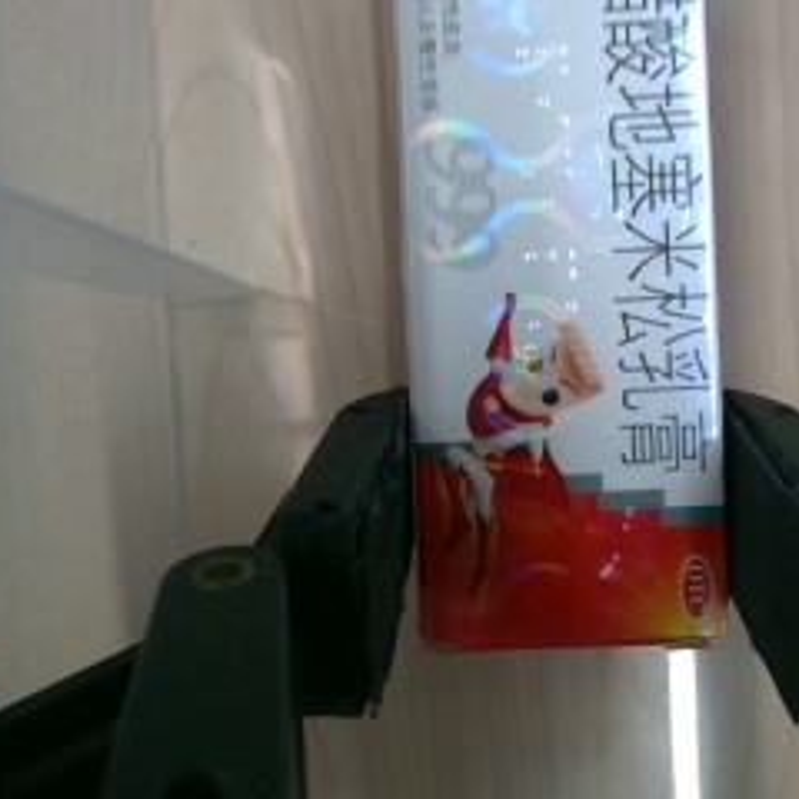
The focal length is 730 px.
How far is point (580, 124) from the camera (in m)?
0.090
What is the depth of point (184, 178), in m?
0.118
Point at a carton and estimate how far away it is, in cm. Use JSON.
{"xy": [564, 251], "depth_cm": 8.9}
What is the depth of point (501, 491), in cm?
7.9
